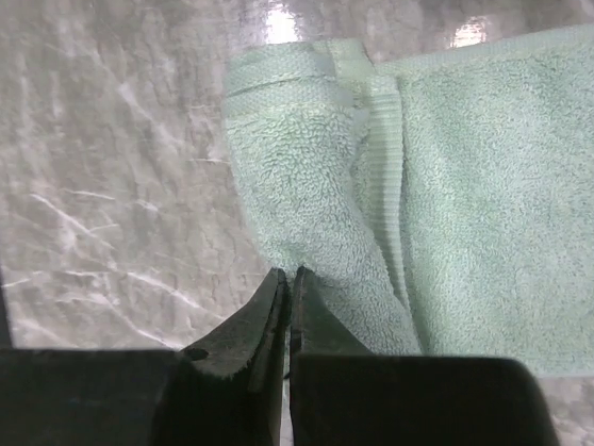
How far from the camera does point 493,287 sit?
159 mm

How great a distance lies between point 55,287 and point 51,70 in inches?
4.31

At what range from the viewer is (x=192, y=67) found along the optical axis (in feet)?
0.60

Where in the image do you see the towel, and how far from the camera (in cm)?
(468,186), 15.8 cm

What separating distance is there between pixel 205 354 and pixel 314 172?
0.224ft

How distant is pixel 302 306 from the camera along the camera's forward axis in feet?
0.35

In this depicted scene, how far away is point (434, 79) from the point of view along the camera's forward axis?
158 millimetres

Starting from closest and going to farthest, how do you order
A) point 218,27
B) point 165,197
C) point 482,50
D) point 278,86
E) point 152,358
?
point 152,358
point 278,86
point 482,50
point 218,27
point 165,197

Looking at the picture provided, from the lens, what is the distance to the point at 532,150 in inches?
5.99

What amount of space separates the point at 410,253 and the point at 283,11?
0.358 ft

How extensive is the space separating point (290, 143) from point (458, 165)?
0.236ft

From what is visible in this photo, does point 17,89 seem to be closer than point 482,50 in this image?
No

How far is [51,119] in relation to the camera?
0.20 meters

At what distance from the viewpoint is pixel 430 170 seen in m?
0.16

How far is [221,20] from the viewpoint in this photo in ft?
0.57

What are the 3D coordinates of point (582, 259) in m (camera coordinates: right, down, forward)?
(0.107, 0.014, 0.153)

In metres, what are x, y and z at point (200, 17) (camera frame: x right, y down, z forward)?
(-0.041, -0.087, 0.177)

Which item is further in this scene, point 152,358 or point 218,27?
point 218,27
